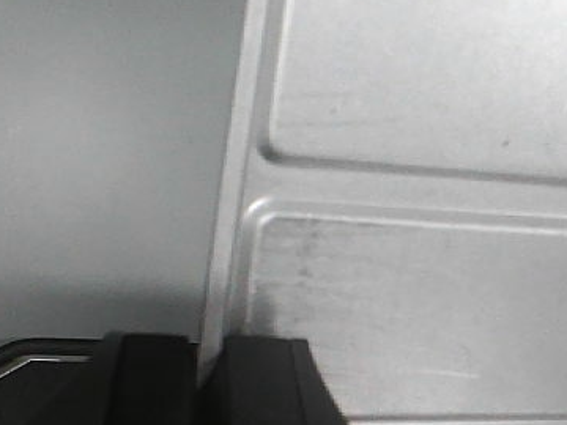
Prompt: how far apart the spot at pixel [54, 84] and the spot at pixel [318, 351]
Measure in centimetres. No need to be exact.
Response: 88

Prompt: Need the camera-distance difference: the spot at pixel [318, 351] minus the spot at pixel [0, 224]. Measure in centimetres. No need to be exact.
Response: -80

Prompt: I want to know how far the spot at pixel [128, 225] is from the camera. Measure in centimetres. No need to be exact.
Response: 102

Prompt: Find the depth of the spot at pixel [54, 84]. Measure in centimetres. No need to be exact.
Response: 96

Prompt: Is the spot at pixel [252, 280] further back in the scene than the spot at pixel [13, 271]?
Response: no

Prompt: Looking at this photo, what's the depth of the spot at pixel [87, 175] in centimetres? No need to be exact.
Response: 98

